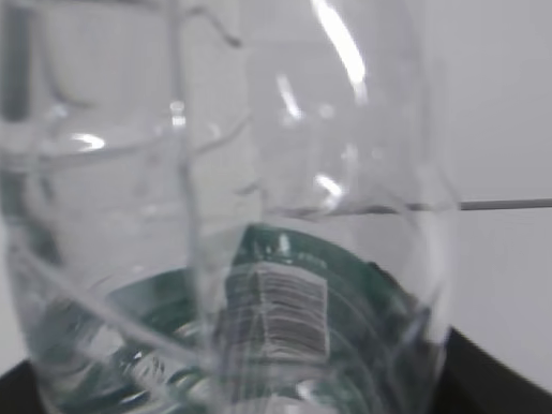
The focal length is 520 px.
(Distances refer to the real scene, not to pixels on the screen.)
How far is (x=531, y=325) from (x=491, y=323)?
0.019 metres

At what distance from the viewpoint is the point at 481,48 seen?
0.276m

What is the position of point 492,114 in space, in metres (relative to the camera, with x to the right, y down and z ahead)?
(0.113, -0.048, 0.279)

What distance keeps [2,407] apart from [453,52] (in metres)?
0.268

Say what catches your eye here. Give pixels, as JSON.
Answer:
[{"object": "bottle", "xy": [223, 222]}]

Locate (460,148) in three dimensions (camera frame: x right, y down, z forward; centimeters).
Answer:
(9.8, -3.1, 28.4)

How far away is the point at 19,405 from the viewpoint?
0.232ft

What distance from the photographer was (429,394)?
0.249 feet

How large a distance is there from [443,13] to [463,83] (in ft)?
0.124

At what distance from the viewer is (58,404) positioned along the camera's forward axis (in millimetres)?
71

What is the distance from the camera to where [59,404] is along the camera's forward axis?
71 mm

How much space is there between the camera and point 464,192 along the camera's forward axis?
0.286 m

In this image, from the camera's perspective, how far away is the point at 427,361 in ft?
0.273

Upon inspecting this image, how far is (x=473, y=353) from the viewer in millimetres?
86
